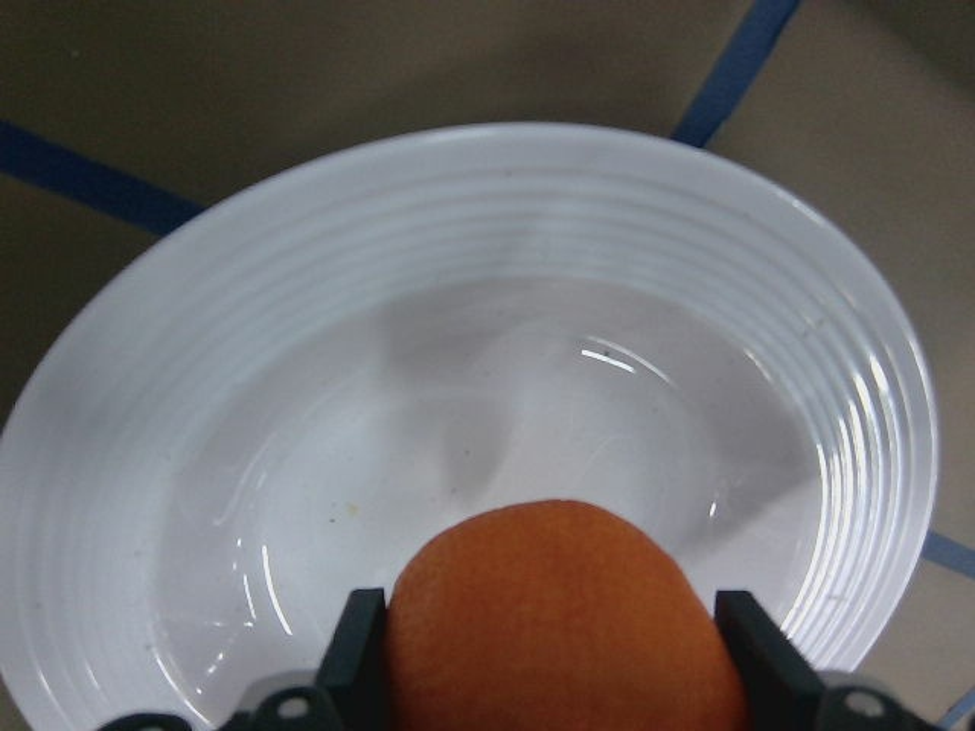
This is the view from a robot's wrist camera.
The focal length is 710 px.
[request] whats the distance to the white round plate at pixel <424, 331> from the gripper fingers
[reply] Approx. 0.072 m
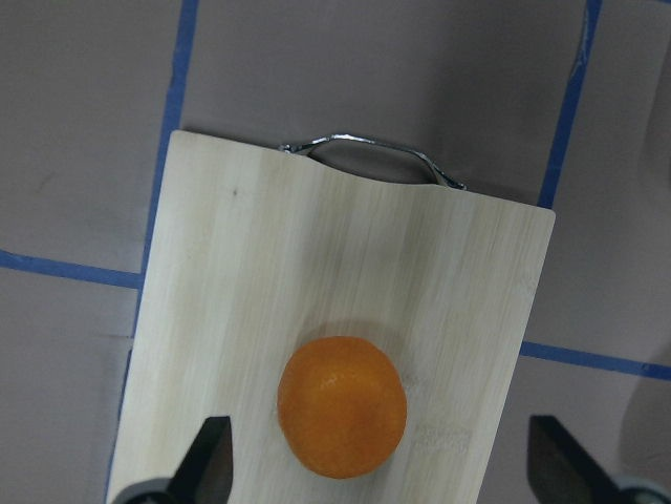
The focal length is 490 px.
[request] whats the distance to the orange at pixel <341, 396> from the gripper fingers
[reply] Approx. 0.088 m
